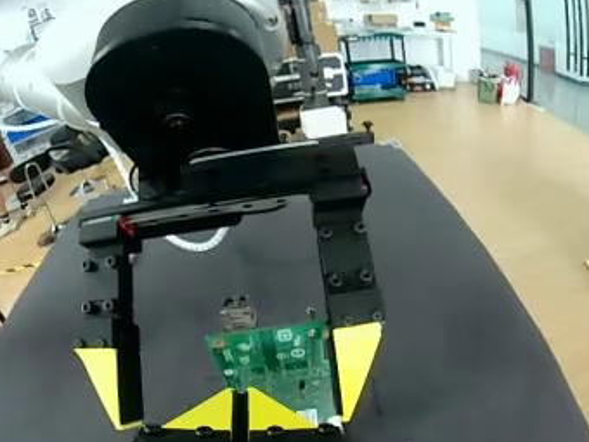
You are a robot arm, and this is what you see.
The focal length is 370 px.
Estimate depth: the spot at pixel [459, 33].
3561 millimetres

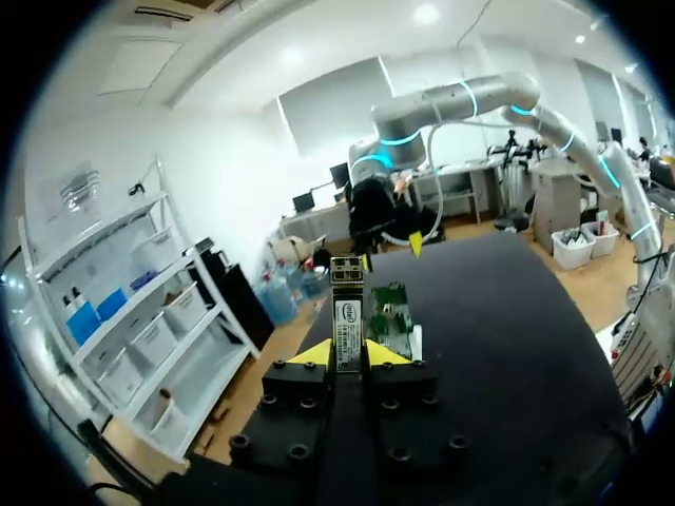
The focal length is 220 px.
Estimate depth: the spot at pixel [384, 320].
325 millimetres

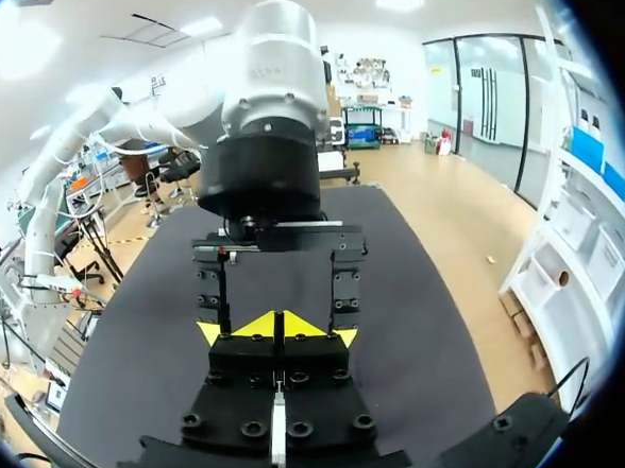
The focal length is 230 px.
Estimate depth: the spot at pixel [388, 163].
2833 millimetres

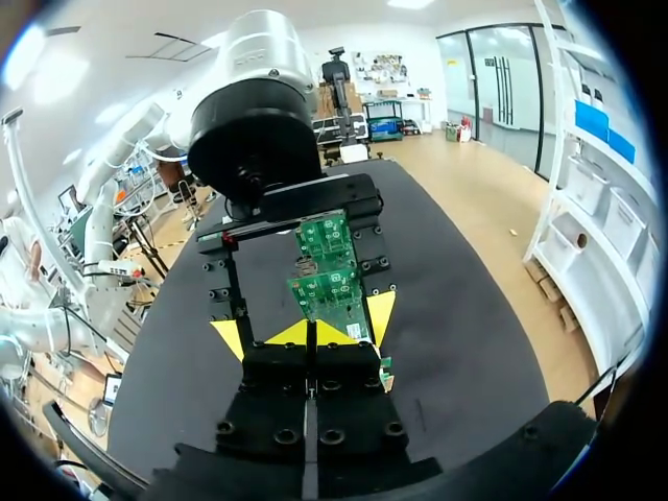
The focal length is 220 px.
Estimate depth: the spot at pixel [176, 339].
307 millimetres

